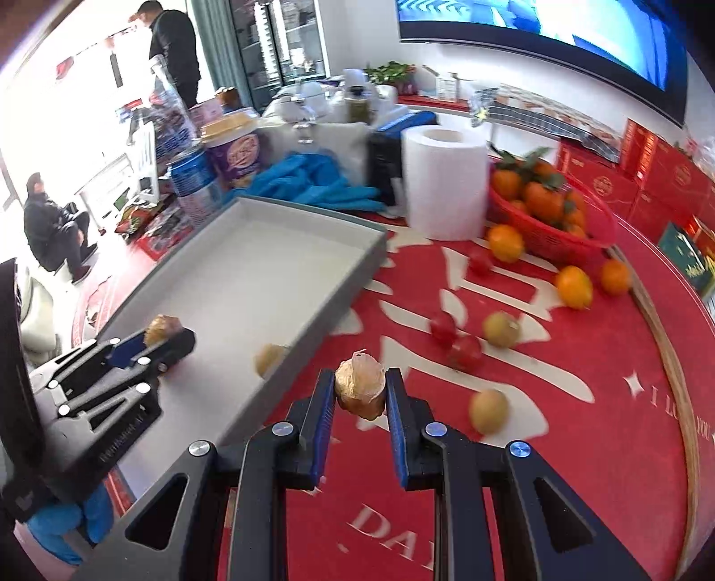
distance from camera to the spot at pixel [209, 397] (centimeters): 18
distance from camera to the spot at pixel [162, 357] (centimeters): 14
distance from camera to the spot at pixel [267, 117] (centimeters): 33
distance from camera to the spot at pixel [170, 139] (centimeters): 34
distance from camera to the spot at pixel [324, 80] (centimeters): 131
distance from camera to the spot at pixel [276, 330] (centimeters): 21
